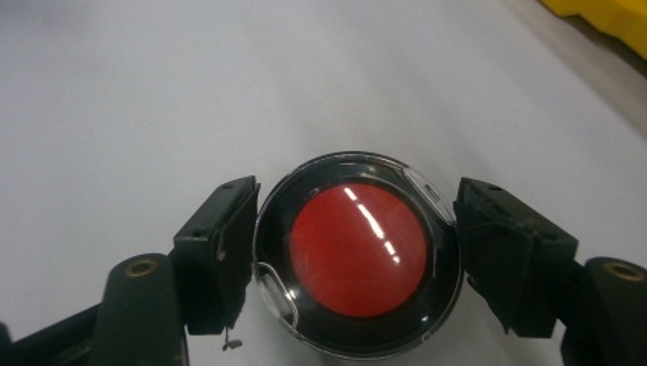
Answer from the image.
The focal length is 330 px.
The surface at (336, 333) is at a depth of 7.4 cm.
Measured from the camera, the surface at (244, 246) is 8.3 cm away.
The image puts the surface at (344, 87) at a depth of 17.4 cm.
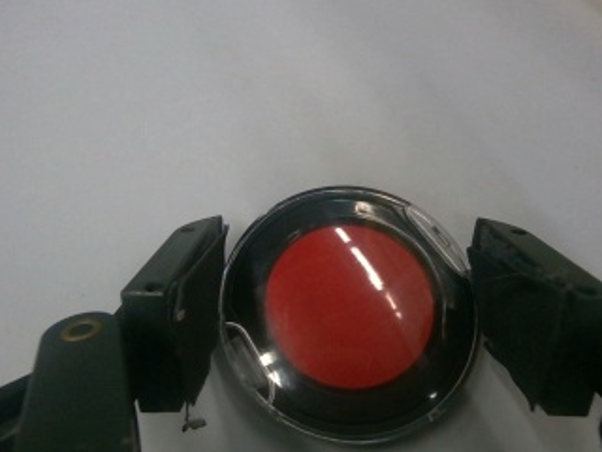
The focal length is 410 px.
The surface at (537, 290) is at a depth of 6.8 cm.
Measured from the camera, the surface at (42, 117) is 13.5 cm away.
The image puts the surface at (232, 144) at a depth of 12.9 cm.
